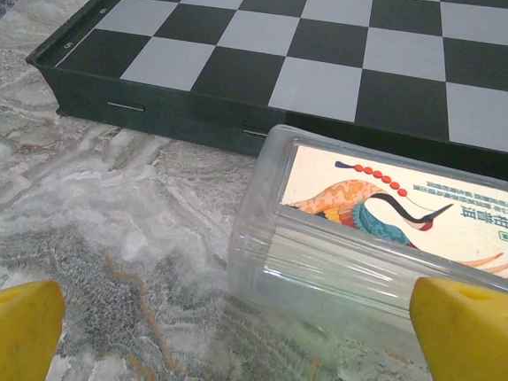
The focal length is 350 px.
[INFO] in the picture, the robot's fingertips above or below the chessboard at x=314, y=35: Below
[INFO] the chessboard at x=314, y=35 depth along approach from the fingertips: 141 mm
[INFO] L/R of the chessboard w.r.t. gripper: Right
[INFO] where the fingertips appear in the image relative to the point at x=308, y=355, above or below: Above
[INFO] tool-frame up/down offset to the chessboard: Up 55 mm
